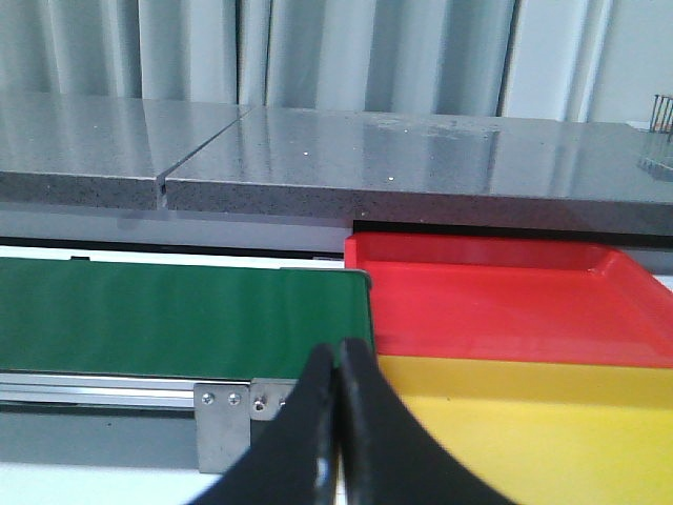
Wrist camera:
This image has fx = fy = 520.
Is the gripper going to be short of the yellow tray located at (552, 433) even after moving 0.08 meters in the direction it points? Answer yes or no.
yes

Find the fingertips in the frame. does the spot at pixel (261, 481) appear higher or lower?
lower

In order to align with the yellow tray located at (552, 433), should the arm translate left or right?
right

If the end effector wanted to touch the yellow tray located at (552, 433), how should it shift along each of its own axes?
0.149 meters right, 0.185 meters down, 0.199 meters forward

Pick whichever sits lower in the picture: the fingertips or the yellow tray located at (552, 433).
the yellow tray located at (552, 433)

